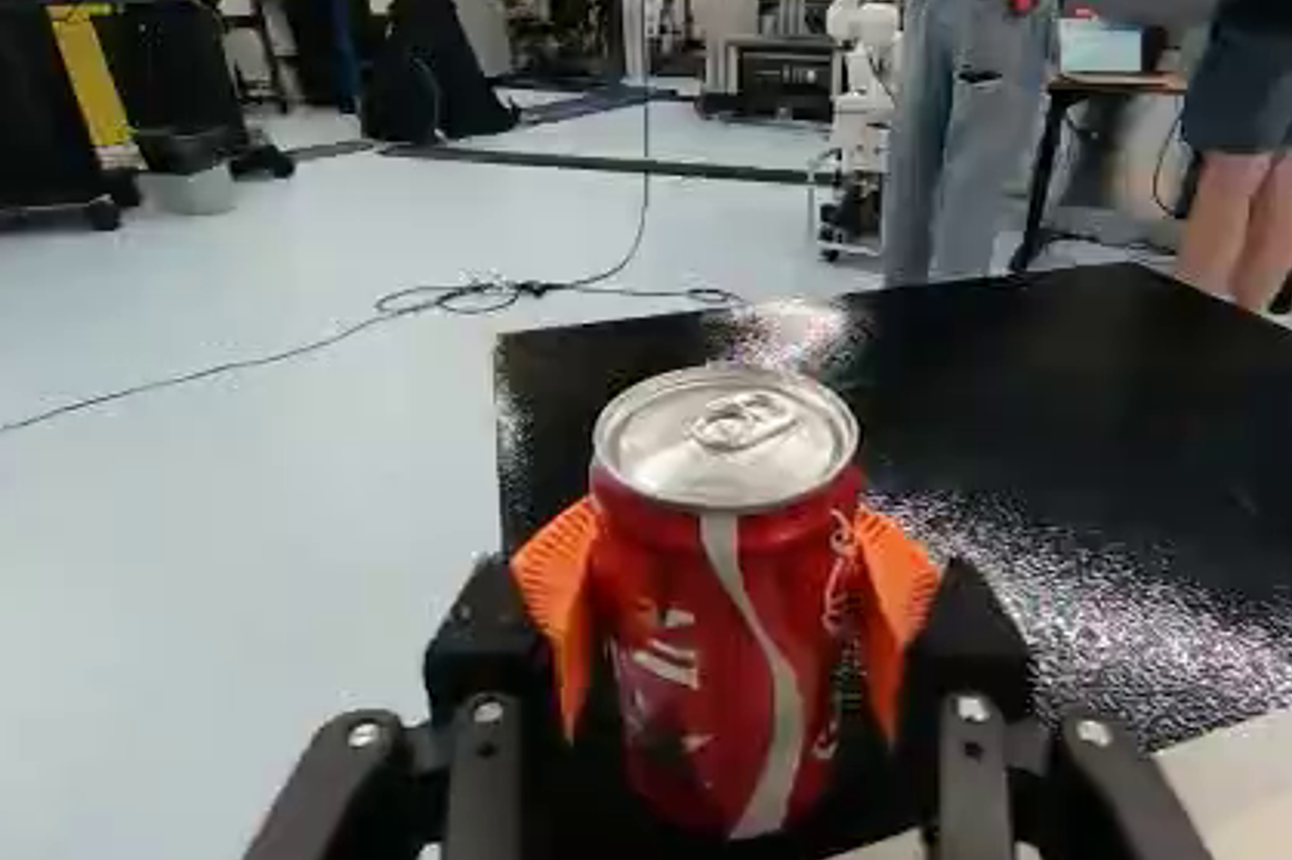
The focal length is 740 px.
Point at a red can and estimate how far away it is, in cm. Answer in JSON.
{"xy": [732, 605], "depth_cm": 15.7}
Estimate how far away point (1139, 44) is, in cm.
268.6
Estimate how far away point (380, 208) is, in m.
3.71
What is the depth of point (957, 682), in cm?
13.1
